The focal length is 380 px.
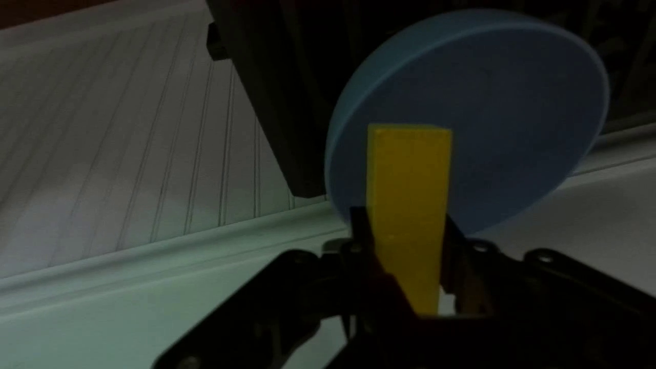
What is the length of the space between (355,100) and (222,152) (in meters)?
0.367

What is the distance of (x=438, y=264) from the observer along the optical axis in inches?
6.00

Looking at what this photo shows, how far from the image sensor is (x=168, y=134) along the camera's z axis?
0.574 meters

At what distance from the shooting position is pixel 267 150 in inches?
19.66

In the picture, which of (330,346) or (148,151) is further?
(148,151)

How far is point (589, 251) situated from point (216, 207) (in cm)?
39.0

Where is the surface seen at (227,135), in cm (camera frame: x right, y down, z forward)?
(-14.8, -7.3, 54.0)

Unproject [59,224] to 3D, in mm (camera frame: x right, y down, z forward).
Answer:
(-355, 50, 493)

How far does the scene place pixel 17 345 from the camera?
0.406 m

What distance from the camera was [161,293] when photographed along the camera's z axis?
0.409m

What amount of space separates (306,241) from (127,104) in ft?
1.503

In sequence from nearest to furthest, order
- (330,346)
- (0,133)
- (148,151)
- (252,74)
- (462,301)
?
1. (462,301)
2. (252,74)
3. (330,346)
4. (148,151)
5. (0,133)

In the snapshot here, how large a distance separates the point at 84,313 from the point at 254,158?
0.258 metres

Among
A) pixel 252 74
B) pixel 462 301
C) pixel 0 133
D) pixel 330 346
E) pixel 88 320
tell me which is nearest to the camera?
pixel 462 301

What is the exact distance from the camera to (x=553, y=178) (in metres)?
0.258

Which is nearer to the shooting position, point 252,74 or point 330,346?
point 252,74

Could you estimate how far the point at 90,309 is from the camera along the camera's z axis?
415mm

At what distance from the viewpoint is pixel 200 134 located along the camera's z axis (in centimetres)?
55.6

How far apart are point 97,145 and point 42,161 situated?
91 mm

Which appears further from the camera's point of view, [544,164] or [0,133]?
[0,133]

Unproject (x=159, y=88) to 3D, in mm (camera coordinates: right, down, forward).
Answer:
(-303, -173, 668)

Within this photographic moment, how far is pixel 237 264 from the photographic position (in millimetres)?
412
